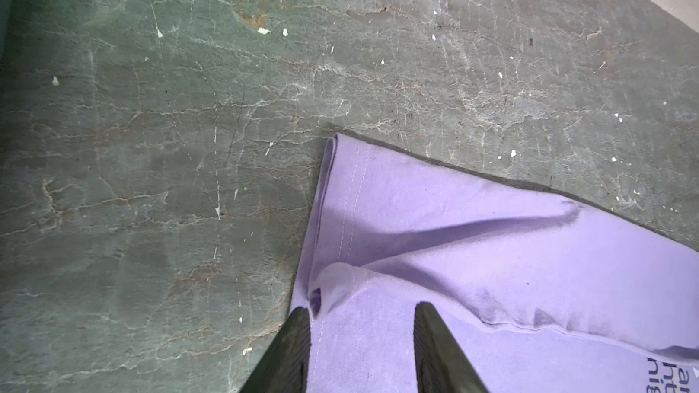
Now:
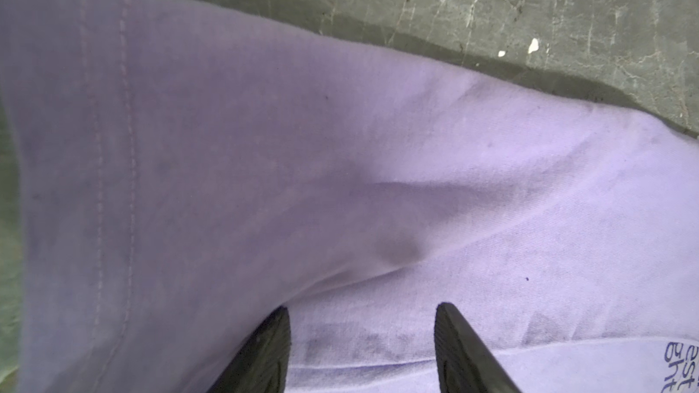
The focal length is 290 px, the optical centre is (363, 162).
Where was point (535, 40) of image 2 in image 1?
[513, 150]
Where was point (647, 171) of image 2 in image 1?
[591, 213]
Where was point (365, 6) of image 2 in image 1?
[441, 141]
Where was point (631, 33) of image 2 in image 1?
[558, 145]
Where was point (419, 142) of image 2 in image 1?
[473, 197]
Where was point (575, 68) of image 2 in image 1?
[536, 162]
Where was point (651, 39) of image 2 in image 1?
[569, 147]
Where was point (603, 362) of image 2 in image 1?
[611, 345]
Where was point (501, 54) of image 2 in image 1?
[499, 157]
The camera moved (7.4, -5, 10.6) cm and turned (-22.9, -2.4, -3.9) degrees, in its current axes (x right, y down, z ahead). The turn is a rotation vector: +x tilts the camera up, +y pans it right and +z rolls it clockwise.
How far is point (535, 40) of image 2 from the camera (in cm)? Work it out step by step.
Same point in image 1: (513, 150)
Lens distortion: small, but non-square pixels can throw off triangulation
Depth by eye ~ 12.0 cm
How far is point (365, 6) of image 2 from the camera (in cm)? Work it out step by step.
Same point in image 1: (441, 141)
Lens distortion: small, but non-square pixels can throw off triangulation
Depth by eye ~ 9.7 cm
